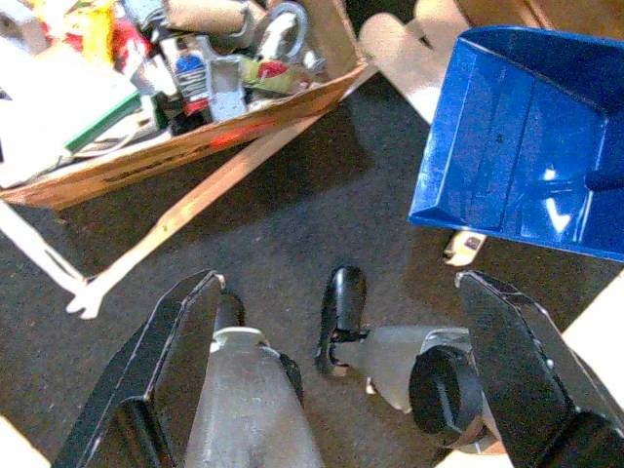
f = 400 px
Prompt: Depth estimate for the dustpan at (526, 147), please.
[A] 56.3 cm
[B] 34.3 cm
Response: [A] 56.3 cm

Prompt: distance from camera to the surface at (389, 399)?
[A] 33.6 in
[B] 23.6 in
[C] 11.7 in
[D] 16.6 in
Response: [D] 16.6 in

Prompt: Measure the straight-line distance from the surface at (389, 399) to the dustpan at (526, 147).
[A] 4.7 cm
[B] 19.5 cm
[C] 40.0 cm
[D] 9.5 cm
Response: [C] 40.0 cm

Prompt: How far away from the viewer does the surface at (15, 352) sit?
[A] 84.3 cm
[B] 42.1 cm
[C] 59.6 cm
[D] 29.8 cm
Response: [C] 59.6 cm

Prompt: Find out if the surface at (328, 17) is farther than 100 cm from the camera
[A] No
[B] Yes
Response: [A] No

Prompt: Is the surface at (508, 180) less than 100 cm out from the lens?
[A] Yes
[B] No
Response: [A] Yes

